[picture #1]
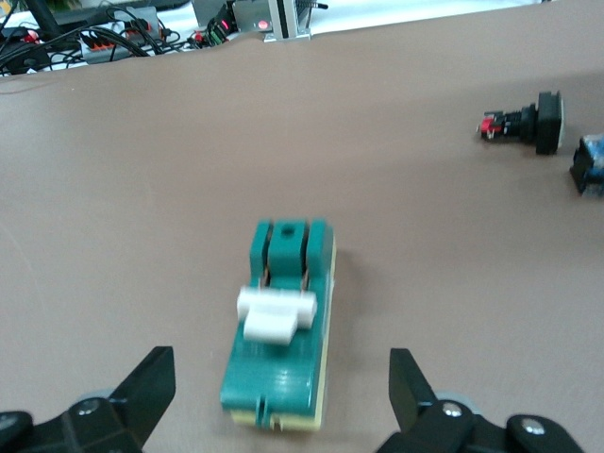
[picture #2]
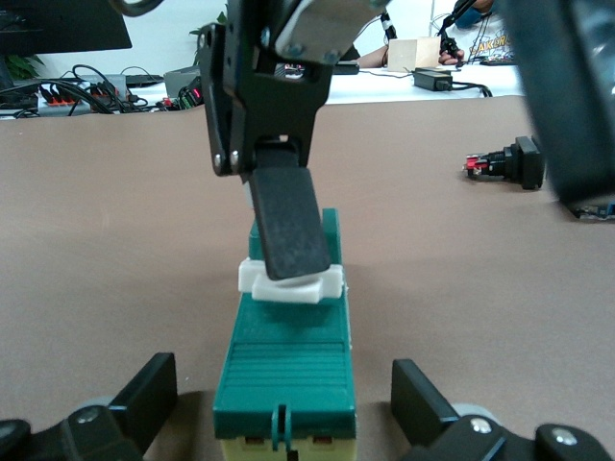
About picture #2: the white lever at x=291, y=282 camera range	0.137 metres
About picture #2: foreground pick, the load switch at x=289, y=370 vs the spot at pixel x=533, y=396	The load switch at x=289, y=370
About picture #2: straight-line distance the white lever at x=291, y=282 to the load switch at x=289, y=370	0.031 metres
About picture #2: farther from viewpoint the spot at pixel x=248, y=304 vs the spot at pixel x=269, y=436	The spot at pixel x=248, y=304
